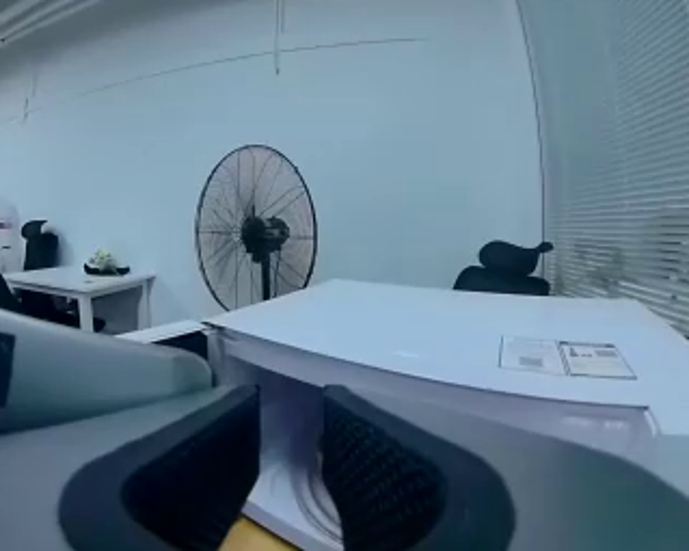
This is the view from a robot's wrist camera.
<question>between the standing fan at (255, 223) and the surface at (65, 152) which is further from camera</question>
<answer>the surface at (65, 152)</answer>
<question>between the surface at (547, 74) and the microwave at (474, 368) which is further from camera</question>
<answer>the surface at (547, 74)</answer>
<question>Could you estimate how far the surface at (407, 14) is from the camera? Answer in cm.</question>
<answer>154.0 cm</answer>
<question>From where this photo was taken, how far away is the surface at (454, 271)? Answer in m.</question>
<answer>1.673 m</answer>
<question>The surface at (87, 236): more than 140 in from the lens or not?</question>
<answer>no</answer>
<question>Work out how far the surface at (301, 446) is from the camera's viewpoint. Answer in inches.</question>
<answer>16.5 in</answer>
